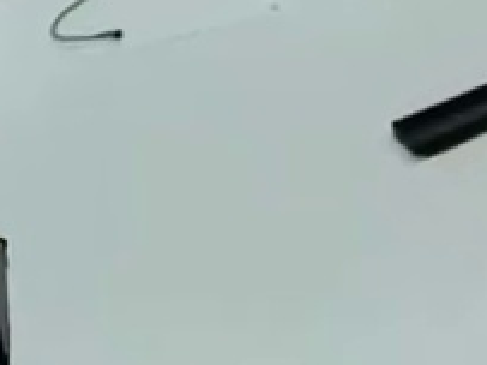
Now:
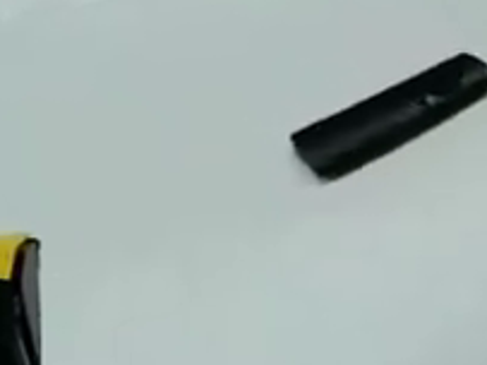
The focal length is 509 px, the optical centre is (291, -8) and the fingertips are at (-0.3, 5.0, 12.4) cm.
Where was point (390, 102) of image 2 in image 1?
[479, 97]
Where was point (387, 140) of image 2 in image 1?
[477, 126]
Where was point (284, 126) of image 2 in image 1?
[387, 119]
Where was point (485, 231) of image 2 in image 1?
out of view
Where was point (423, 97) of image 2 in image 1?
out of view
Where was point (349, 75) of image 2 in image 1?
[444, 80]
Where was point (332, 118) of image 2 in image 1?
[428, 110]
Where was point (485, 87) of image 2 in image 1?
out of view
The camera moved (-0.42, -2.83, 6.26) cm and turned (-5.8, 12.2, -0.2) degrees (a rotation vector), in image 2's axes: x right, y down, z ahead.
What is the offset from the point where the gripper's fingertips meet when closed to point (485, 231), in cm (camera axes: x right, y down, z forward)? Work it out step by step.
Match in image 1: out of view, so can't triangulate
Depth ≈ 23.6 cm
Right of the camera ≈ 10.4 cm
Down from the camera ≈ 12.7 cm
Offset = (right, down, depth) − fingertips = (10.4, 12.7, 23.6) − (-0.3, 5.0, 12.4) = (10.7, 7.7, 11.2) cm
Between the fingers? no
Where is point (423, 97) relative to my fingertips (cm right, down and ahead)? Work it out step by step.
Match in image 1: out of view, so can't triangulate
Depth ≈ 32.0 cm
Right of the camera ≈ 8.6 cm
Down from the camera ≈ 6.8 cm
Offset = (right, down, depth) − fingertips = (8.6, 6.8, 32.0) − (-0.3, 5.0, 12.4) = (8.9, 1.8, 19.6) cm
Between the fingers? no
